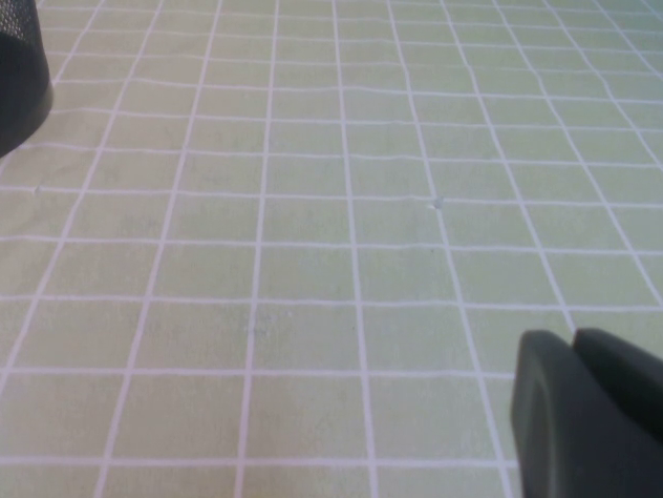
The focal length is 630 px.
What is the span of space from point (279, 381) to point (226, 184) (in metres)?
0.143

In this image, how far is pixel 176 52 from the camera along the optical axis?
489 mm

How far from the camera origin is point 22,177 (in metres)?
0.367

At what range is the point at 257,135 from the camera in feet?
1.349

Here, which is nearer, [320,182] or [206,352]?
[206,352]

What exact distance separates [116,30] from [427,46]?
246mm

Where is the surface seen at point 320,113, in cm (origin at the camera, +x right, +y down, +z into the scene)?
(-0.7, -9.1, 43.4)

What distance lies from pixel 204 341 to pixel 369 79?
265 mm

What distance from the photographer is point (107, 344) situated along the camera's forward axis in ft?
0.926

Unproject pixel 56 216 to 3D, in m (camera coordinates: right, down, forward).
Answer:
(-0.147, -0.017, 0.343)

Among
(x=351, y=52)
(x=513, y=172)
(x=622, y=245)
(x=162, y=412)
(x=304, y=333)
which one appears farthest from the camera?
(x=351, y=52)

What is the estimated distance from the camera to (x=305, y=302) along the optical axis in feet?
1.006

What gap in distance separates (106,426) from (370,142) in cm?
24.0

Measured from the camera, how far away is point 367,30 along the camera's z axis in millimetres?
532

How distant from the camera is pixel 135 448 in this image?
246 millimetres

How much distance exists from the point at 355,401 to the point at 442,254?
105 mm

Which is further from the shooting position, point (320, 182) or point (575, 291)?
point (320, 182)

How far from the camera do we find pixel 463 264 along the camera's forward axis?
1.090 ft

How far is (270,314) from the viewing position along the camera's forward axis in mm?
300

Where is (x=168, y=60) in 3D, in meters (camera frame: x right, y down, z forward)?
(-0.121, -0.140, 0.478)

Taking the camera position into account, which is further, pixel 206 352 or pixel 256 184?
pixel 256 184

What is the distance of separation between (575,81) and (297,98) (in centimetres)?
21.1

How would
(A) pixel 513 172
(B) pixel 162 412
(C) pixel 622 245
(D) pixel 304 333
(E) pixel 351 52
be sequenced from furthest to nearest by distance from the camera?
(E) pixel 351 52
(A) pixel 513 172
(C) pixel 622 245
(D) pixel 304 333
(B) pixel 162 412
